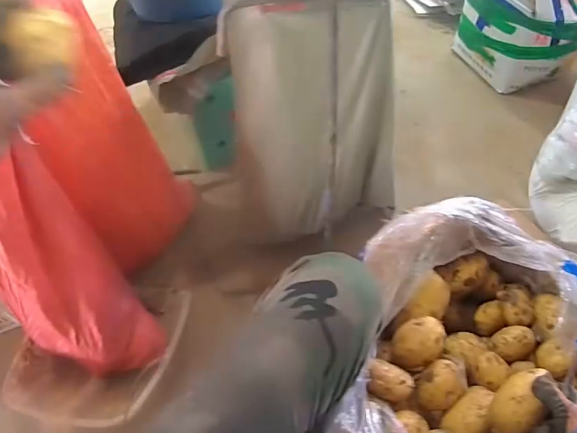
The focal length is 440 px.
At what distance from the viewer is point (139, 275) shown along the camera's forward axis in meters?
1.015

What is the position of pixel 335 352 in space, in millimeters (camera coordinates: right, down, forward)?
(55, 151, 466)

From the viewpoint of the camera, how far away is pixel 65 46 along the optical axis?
278 mm

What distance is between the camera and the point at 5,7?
24.6 cm

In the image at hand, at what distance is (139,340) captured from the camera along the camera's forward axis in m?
0.864

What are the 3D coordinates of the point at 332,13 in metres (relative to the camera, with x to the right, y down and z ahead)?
(0.057, -0.239, 0.474)

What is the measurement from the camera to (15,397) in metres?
0.788

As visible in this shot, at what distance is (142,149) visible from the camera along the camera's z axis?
0.818 m

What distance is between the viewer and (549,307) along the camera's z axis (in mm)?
706

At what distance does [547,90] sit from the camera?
1.360 meters

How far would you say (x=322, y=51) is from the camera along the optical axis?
1.721 ft
